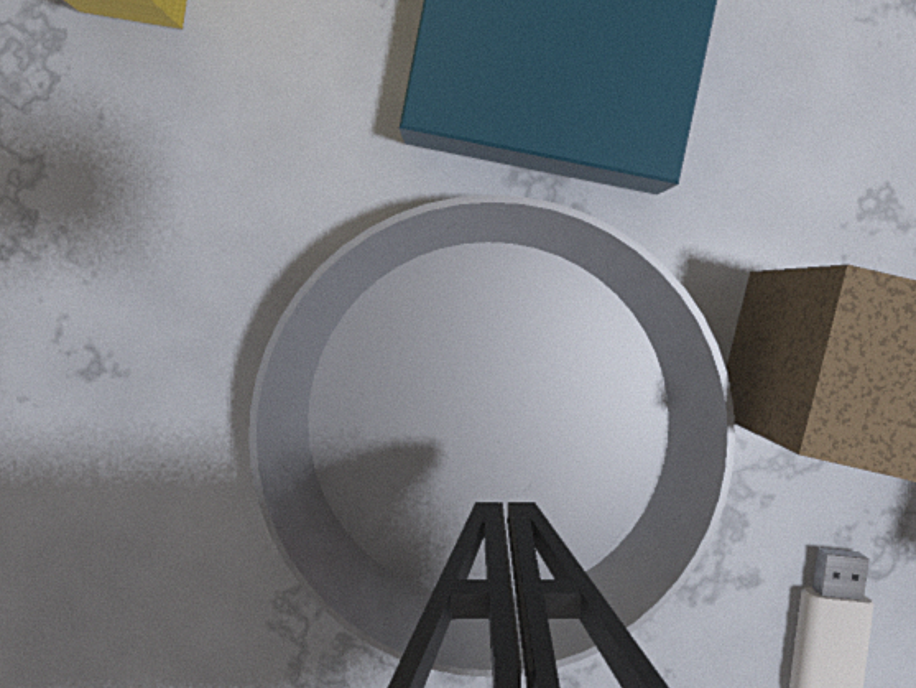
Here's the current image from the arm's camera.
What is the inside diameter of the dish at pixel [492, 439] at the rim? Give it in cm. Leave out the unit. 11.6
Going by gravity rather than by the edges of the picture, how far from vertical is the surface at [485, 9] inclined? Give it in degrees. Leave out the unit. 90
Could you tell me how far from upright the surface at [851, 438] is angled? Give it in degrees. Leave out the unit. 90
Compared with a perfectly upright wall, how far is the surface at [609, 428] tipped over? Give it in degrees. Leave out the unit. 90
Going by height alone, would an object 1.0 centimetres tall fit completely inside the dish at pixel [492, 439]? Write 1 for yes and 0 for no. 1
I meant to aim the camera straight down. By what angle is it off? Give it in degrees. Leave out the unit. 5
